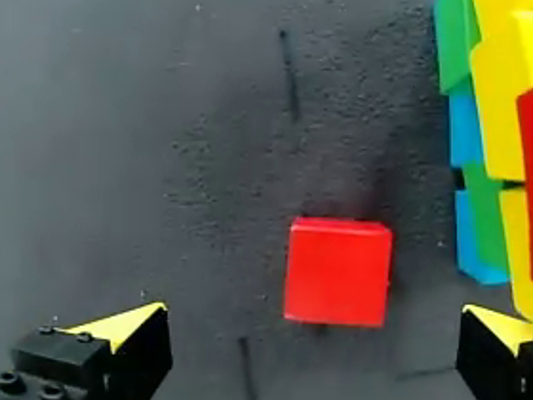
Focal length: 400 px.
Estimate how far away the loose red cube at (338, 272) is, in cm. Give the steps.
True size ≈ 3.2 cm
Edges: (285, 267), (389, 277)
Apparent size = √((389 - 285)² + (277 - 267)²) = 104 px
Depth = focal length · true size / apparent size = 400 · 3.2 / 104 = 12.3 cm
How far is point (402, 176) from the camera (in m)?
0.15
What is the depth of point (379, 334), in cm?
14.5
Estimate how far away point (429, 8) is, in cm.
14.9
